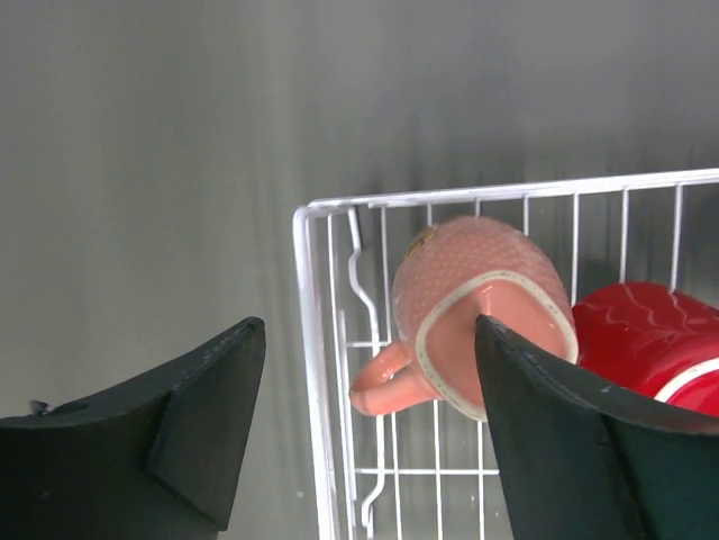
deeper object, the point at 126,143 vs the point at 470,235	The point at 126,143
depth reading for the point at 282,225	30.1 cm
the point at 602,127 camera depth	26.6 cm
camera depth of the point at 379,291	29.9 cm
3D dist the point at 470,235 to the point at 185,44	24.1 cm
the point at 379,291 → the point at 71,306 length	23.7 cm
